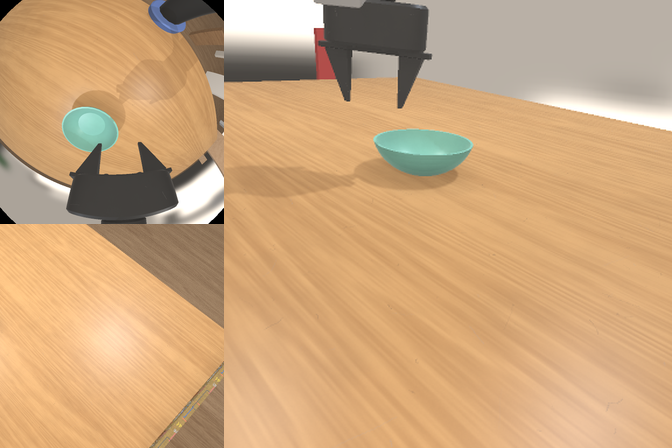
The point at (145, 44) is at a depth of 0.134 meters.
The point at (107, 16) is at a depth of 0.104 meters.
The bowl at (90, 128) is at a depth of 0.215 meters.
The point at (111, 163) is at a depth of 0.297 meters.
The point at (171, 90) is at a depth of 0.177 meters.
